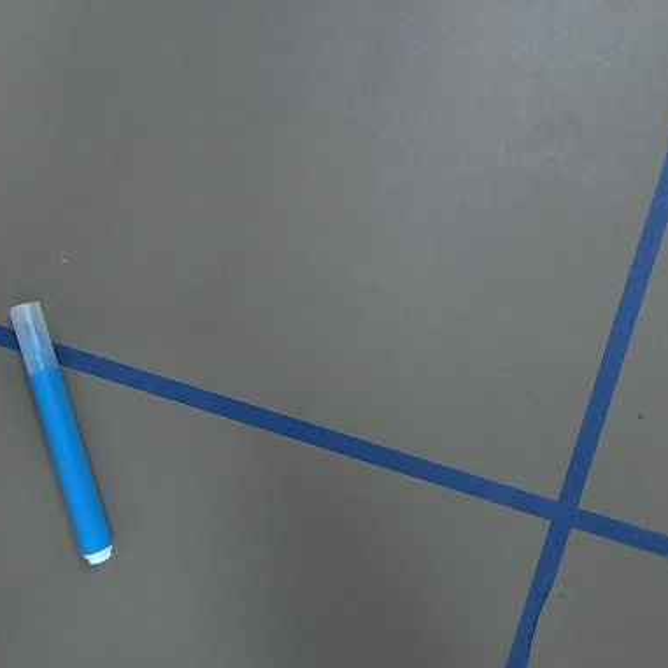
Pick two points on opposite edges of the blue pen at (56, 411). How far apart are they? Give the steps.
Actual size ≈ 13.3 cm
Endpoints: (24, 304), (101, 561)
Size in pixels = √((101 − 24)² + (561 − 304)²) = 268 px
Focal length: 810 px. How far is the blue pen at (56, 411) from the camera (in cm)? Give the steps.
Distance = focal length × actual size / size in pixels = 810 × 13.3 / 268 = 40.2 cm
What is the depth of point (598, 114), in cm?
40.3
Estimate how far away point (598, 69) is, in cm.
40.3
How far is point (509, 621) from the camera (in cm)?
39.8
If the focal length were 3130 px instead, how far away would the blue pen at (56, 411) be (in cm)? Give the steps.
Distance = focal length × actual size / size in pixels = 3130 × 13.3 / 268 = 155.3 cm
